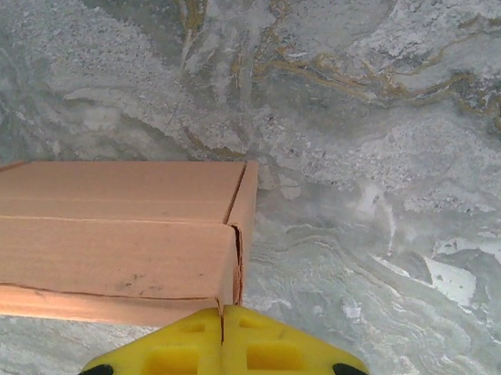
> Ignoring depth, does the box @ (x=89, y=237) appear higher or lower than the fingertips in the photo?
higher
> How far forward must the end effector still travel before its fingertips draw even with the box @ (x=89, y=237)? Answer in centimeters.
2.7 centimetres
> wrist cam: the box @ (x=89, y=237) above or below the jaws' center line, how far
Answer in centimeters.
1.0 centimetres up
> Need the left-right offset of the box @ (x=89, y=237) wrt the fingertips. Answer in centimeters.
4.2 centimetres to the left
